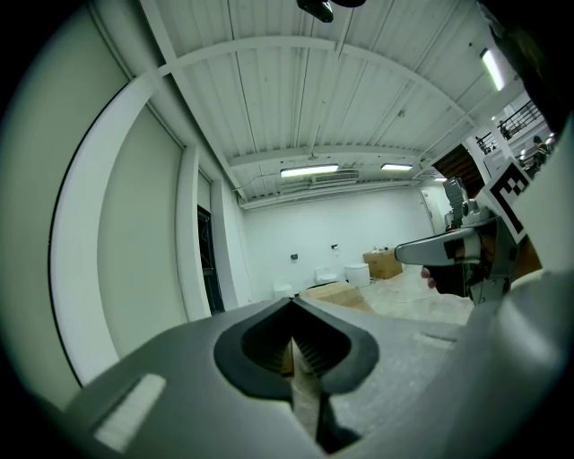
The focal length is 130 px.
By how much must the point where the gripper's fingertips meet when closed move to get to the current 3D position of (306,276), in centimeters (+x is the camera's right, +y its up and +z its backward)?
(41.0, -104.5, -293.3)

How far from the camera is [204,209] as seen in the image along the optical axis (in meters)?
1.689

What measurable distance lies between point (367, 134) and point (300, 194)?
5.980 ft

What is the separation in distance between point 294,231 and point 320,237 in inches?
25.76

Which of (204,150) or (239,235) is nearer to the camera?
(204,150)

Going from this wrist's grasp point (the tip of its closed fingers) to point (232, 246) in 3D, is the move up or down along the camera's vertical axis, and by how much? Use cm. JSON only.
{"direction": "down", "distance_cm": 21.5}

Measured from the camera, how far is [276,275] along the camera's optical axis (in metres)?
2.992

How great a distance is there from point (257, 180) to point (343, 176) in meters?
1.935

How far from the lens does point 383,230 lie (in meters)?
3.353

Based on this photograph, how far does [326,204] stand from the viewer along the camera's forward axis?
135.50 inches

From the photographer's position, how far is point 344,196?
3.510 m

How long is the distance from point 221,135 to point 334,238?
3.096m

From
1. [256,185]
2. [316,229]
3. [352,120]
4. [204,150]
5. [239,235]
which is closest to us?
[204,150]

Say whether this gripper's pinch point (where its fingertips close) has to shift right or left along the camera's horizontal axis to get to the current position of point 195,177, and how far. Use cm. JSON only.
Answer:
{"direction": "left", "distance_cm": 99.7}

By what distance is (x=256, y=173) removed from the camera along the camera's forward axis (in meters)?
2.527

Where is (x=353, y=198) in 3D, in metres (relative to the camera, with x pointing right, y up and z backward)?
(1.829, 0.872, -3.513)

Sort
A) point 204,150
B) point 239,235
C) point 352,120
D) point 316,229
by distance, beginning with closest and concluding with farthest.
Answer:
point 204,150, point 352,120, point 239,235, point 316,229

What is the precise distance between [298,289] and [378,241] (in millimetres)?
2476

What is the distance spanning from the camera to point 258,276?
2938mm

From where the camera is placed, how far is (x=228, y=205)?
2.189 m

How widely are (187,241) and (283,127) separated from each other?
1.906 meters

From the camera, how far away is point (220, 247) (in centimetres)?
178.0

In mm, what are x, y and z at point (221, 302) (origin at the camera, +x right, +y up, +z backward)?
(-900, -991, -1595)

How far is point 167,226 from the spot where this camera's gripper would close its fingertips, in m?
1.325

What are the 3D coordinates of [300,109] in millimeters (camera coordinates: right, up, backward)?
(166, 1595, -1440)

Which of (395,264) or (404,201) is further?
(404,201)
